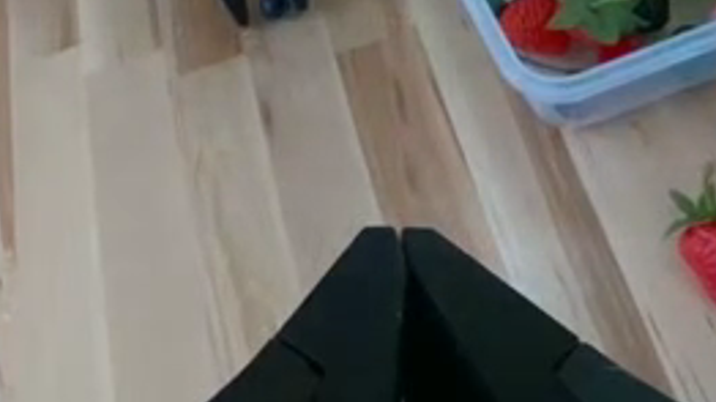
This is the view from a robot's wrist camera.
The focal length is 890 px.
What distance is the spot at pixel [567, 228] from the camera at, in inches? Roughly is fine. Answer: 15in
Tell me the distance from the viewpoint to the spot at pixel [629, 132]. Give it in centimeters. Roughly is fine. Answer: 39cm
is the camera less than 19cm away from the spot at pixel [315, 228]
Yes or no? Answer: No
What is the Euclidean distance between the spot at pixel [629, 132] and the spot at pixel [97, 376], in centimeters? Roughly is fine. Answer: 26cm
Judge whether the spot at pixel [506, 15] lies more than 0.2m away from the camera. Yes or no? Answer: Yes
